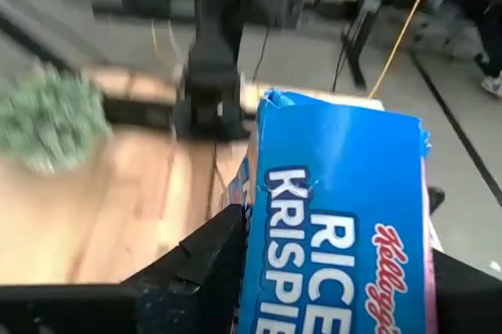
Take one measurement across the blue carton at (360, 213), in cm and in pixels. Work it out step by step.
Real size ~ 3.7 cm
Endpoints: (248, 219), (424, 211)
Size in the image = sqrt((424 - 248)**2 + (219 - 211)**2) = 176 px
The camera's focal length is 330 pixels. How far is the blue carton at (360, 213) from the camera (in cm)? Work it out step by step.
Distance = focal length * real size / size in the image = 330 * 3.7 / 176 = 6.9 cm
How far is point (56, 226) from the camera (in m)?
0.45
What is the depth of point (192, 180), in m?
0.55
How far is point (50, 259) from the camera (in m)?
0.42
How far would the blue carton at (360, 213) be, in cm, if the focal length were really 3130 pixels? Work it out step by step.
Distance = focal length * real size / size in the image = 3130 * 3.7 / 176 = 65.8 cm
